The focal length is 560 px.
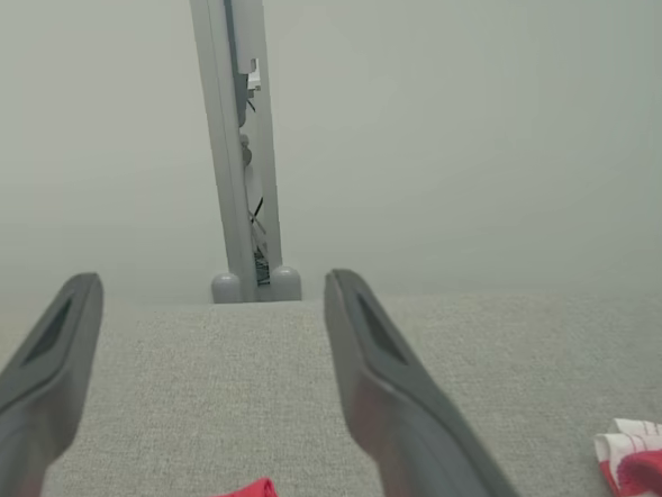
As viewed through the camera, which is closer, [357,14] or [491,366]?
[491,366]

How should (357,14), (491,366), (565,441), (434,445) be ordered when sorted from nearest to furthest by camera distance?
(434,445), (565,441), (491,366), (357,14)

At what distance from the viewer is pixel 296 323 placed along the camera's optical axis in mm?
388

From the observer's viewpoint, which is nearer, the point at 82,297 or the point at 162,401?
the point at 82,297

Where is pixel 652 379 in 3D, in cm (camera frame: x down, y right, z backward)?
(6.9, 16.6, -33.5)

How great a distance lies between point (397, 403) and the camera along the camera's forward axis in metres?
0.082

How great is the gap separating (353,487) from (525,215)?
51.6 cm

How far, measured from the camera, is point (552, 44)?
623 millimetres

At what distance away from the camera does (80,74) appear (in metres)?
0.581

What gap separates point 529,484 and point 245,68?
0.494 metres

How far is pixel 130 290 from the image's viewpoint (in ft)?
2.285

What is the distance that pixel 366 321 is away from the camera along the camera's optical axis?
0.315 feet

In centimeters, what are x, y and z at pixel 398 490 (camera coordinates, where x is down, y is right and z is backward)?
(3.2, 0.8, -7.6)

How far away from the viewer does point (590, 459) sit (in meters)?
0.279

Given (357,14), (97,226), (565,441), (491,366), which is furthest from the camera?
(97,226)

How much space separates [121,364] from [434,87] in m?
0.456

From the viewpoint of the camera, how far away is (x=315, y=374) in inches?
13.01

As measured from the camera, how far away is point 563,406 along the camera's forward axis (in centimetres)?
31.2

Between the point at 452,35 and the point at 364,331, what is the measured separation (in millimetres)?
580

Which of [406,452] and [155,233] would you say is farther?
[155,233]

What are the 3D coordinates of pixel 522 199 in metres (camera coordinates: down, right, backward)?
(-0.057, 0.212, -0.697)

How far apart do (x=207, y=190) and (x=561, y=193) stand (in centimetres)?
40.7

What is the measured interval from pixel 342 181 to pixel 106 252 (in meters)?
0.312
